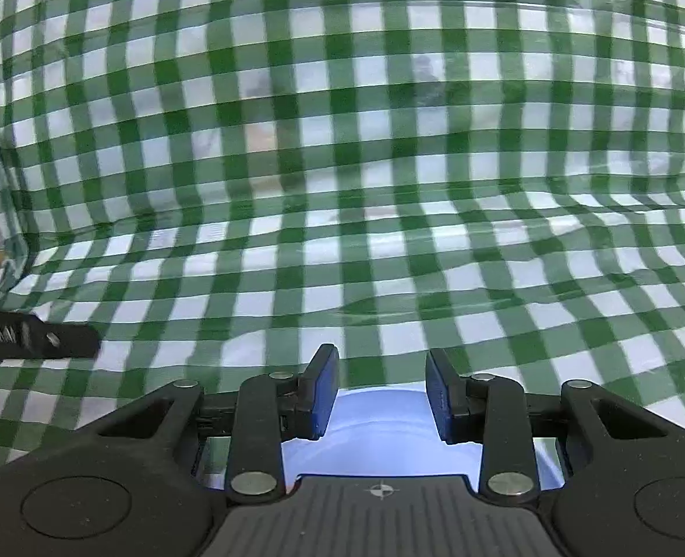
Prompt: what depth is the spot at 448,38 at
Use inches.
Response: 15.4 inches from the camera.

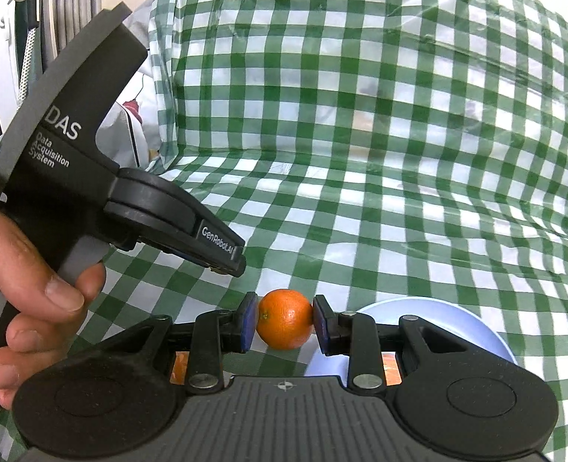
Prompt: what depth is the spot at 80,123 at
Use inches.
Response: 3.0 inches from the camera.

